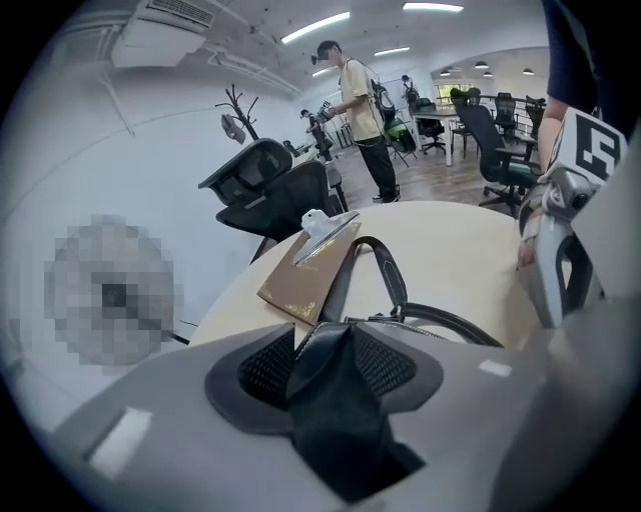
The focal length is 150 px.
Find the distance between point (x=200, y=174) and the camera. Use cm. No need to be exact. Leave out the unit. 126
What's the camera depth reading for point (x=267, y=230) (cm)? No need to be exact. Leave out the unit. 73
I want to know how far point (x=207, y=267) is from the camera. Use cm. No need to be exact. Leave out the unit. 125
